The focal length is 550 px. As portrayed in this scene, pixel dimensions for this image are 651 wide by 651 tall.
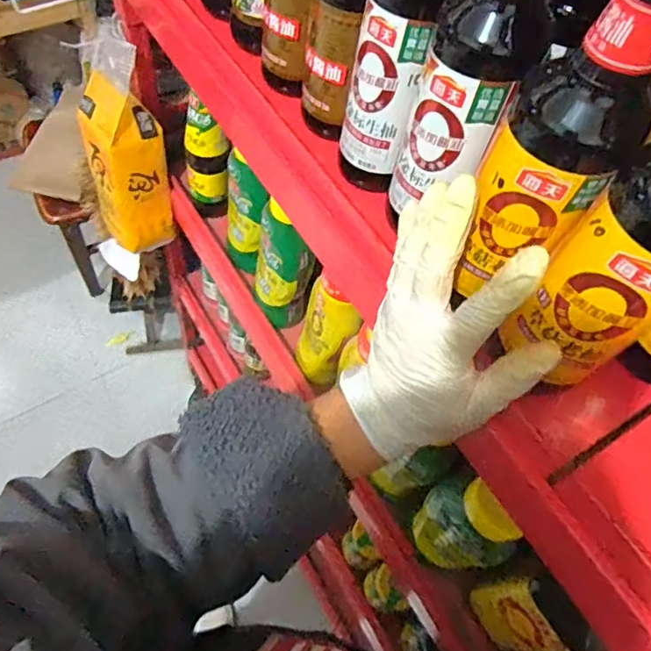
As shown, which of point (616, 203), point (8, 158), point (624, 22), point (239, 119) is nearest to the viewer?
point (624, 22)

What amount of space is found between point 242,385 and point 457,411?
0.148 meters

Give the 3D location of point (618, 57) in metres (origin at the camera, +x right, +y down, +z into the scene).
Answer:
(0.122, -0.113, 0.231)

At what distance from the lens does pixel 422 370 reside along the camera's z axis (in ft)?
1.114

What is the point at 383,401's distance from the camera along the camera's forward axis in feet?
1.205

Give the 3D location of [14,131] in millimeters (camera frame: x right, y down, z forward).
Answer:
(-1179, -733, 1930)

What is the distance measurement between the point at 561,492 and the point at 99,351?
166.0 cm

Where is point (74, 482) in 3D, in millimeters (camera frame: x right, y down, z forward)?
(-165, 102, 360)

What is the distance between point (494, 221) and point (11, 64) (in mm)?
2047

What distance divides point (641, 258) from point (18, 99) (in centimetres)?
219.3

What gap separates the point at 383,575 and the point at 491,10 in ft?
2.624

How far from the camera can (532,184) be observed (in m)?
0.283

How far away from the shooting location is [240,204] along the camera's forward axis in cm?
72.2

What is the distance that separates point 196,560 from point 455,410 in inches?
7.18

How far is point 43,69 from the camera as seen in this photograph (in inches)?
70.99

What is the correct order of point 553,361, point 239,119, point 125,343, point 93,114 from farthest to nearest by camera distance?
point 125,343 → point 93,114 → point 239,119 → point 553,361

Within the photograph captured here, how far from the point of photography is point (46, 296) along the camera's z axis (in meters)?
1.832

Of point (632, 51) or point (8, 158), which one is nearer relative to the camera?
point (632, 51)

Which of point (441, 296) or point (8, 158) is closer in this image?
point (441, 296)

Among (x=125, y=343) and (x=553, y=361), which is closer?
(x=553, y=361)

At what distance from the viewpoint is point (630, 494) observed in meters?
0.357

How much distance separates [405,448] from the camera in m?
0.377

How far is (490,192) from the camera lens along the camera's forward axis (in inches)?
12.17
